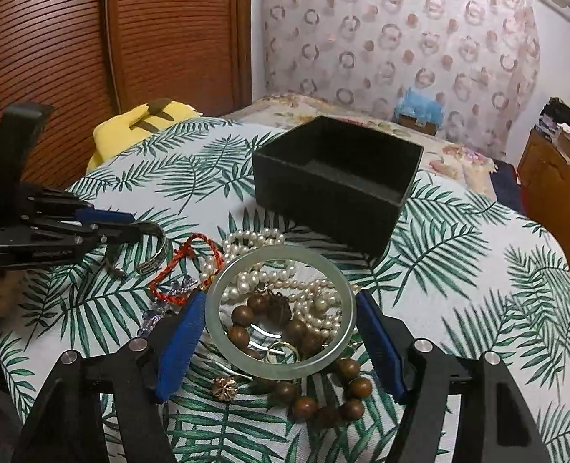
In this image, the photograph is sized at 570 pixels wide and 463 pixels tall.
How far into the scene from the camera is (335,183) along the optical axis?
178 mm

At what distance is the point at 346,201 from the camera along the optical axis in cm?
18.2

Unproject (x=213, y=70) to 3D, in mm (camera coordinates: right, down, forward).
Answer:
(-344, -786, 1042)

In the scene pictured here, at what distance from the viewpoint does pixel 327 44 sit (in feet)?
5.37

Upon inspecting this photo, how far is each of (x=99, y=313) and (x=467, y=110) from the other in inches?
87.73

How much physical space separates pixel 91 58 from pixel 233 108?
2.833 ft

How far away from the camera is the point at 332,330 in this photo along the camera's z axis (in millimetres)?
149

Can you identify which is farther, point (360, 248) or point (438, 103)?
point (438, 103)

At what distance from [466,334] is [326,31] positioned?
2197 mm

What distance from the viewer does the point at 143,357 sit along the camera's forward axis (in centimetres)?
6.6

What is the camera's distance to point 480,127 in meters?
1.43

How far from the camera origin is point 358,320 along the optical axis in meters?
0.11

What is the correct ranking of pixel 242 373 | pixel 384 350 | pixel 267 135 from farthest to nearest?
pixel 267 135 → pixel 242 373 → pixel 384 350

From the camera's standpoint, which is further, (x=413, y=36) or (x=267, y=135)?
(x=413, y=36)

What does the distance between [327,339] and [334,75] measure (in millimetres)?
2163

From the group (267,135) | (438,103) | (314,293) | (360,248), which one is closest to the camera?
(314,293)

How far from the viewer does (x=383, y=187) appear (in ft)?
0.89

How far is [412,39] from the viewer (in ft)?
4.37

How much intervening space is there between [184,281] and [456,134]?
215.5 centimetres

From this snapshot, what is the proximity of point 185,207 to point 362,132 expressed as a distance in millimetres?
205

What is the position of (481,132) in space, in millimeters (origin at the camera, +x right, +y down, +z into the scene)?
(1526, -759, 1444)

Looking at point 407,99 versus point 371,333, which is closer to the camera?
point 371,333

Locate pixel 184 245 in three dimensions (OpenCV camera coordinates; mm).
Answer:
(-82, 11, 197)
